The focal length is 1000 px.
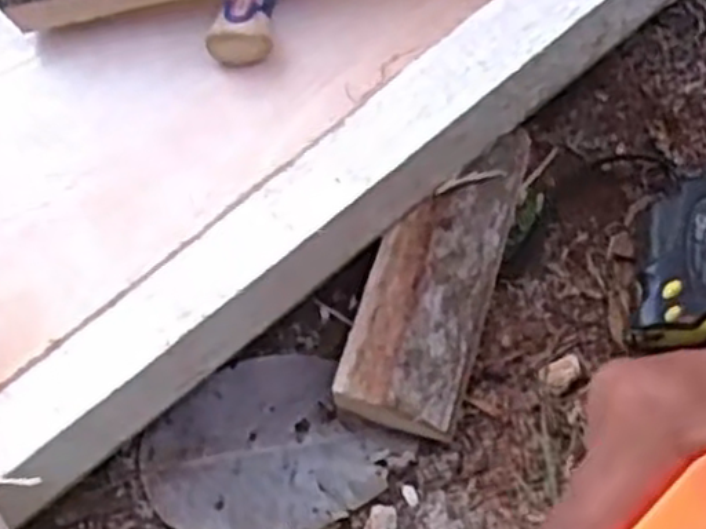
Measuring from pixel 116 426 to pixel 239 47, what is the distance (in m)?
0.205

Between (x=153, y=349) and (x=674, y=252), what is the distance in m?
0.245

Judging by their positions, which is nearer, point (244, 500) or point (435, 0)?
point (244, 500)

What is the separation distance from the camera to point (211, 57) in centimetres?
53.5

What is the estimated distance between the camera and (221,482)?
47.6cm

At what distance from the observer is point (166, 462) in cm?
48.1

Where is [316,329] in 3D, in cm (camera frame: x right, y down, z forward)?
(-1.9, 3.3, 51.2)

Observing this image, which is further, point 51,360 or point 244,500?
point 244,500

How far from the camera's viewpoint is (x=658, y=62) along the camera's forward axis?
560 mm

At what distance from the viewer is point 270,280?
0.435 metres

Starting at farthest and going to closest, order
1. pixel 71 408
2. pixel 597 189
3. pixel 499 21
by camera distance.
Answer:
pixel 597 189 > pixel 499 21 > pixel 71 408

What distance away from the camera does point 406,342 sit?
47.2 cm

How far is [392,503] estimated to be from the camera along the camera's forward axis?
47.6cm

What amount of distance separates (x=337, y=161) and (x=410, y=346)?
9.5cm

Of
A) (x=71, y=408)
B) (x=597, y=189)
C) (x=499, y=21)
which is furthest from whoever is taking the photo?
(x=597, y=189)

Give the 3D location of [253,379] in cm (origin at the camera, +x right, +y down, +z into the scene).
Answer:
(-4.8, 5.6, 48.7)

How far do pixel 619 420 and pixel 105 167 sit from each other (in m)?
0.346

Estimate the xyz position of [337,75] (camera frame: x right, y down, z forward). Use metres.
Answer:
(-0.008, -0.100, 0.525)

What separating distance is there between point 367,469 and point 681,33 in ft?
0.999

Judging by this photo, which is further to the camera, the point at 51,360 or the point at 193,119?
the point at 193,119

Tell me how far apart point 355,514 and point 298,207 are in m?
0.150

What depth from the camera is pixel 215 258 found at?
432 millimetres

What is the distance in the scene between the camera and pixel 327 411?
1.610 feet
